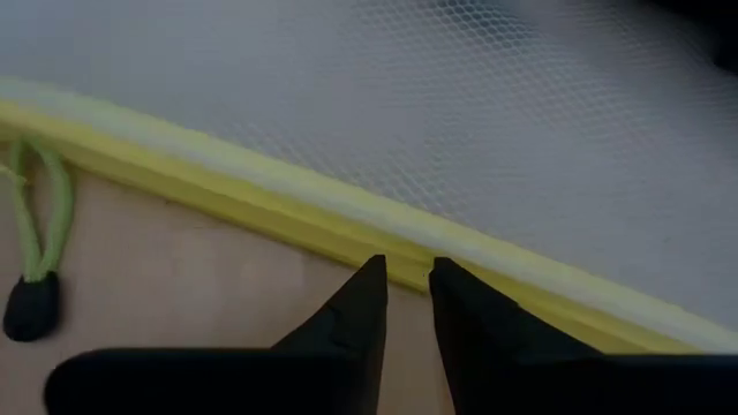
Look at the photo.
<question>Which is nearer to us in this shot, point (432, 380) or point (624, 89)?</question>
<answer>point (432, 380)</answer>
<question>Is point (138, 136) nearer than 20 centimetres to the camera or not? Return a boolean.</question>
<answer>true</answer>
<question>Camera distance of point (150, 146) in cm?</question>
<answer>about 12.0 centimetres</answer>
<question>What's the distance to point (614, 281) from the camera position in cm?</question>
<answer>about 13.3 centimetres</answer>
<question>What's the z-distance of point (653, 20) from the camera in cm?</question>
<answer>about 17.5 centimetres</answer>
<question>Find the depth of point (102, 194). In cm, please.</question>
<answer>about 12.4 centimetres</answer>
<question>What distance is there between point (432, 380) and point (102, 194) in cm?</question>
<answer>about 12.5 centimetres</answer>
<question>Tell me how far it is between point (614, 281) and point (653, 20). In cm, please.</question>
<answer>about 13.2 centimetres</answer>
